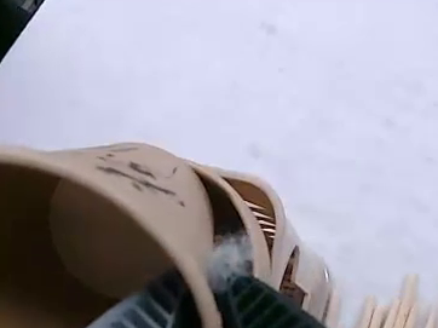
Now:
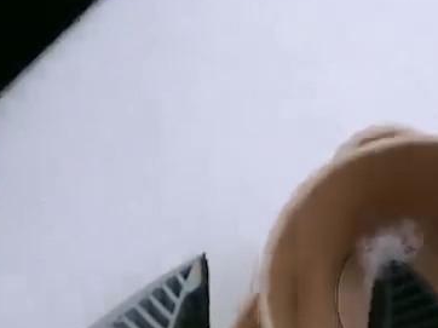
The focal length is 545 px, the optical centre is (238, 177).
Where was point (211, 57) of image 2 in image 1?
[73, 143]
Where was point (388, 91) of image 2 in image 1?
[214, 132]
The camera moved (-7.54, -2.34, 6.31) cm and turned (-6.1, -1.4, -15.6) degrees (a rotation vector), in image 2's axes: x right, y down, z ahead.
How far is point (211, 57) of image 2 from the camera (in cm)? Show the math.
Same point in image 1: (73, 143)
Lens distortion: small
Corrected for the turn = (73, 143) rotated by (6.1, 1.4, 15.6) degrees = (108, 43)
Disparity in x = 108 - 211 = -103 px
Pixels from centre = 108 - 238 = -130 px
Depth = (focal length * move right - pixels from centre * move ahead) / disparity = (545 * (-7.54) - (-130) * 6.31) / (-103) = (-4109.3 - (-820.3)) / (-103) = -3289 / (-103) = 31.9 cm
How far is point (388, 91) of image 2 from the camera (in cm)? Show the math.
Same point in image 1: (214, 132)
Lens distortion: small
Corrected for the turn = (214, 132) rotated by (6.1, 1.4, 15.6) degrees = (248, 71)
Disparity in x = 248 - 388 = -140 px
Pixels from centre = 248 - 238 = 10 px
Depth = (focal length * move right - pixels from centre * move ahead) / disparity = (545 * (-7.54) - 10 * 6.31) / (-140) = (-4109.3 - 63.1) / (-140) = -4172.4 / (-140) = 29.8 cm
